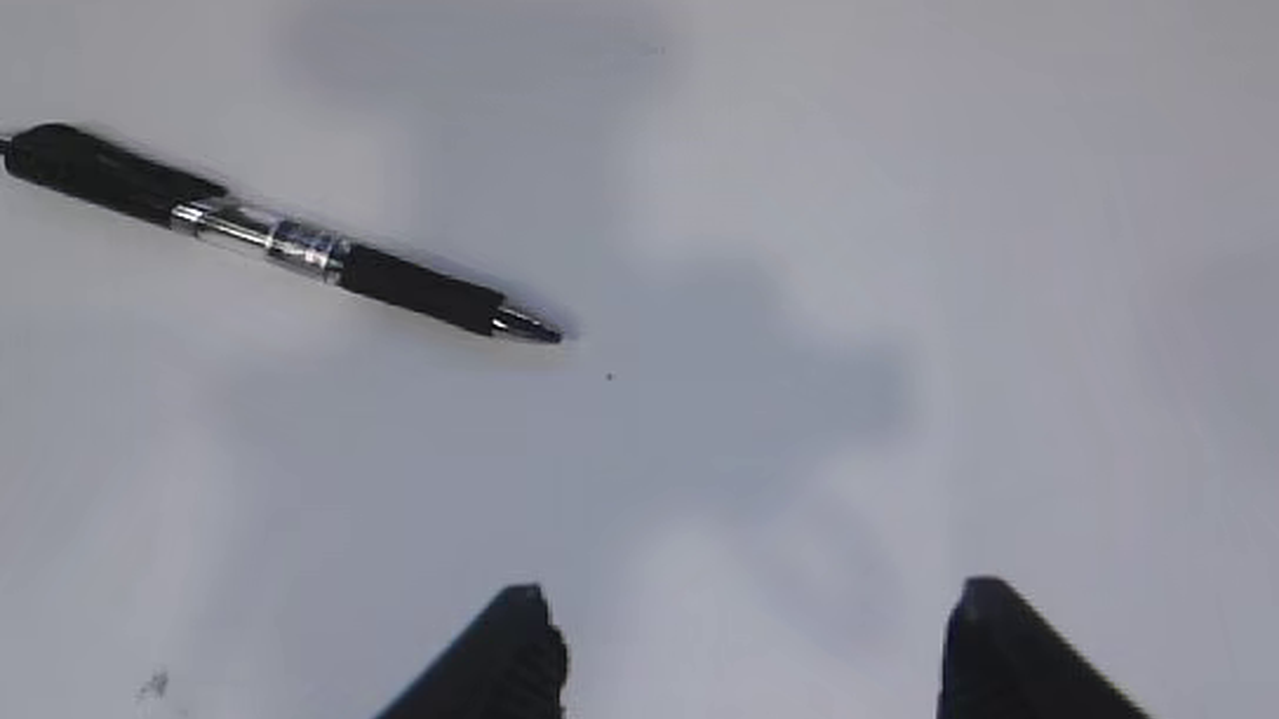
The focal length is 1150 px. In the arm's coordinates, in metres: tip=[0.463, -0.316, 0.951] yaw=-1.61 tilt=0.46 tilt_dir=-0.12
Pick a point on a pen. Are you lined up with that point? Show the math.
Pen: pixel (59, 158)
Spot straight below the gripper: (706, 498)
Offset right in the picture ≈ -0.154 m
Offset up in the picture ≈ 0.084 m
Picture right, in the arm's axes = (cos(yaw), sin(yaw)) = (cos(-1.61), sin(-1.61)) = (-0.039, -0.999)
Picture up, in the arm's axes = (-sin(yaw), cos(yaw)) = (0.999, -0.039)
Move = offset right · picture right + offset up · picture up = -0.154 · (-0.039, -0.999) + 0.084 · (0.999, -0.039) = (0.090, 0.151) m
Target = tip + move = (0.463, -0.316) + (0.090, 0.151) = (0.553, -0.165) m
Distance to move = √(0.090² + 0.151²) = 0.176 m
Lined up (within 0.02 m)? 0.176 ≥ 0.02, so no
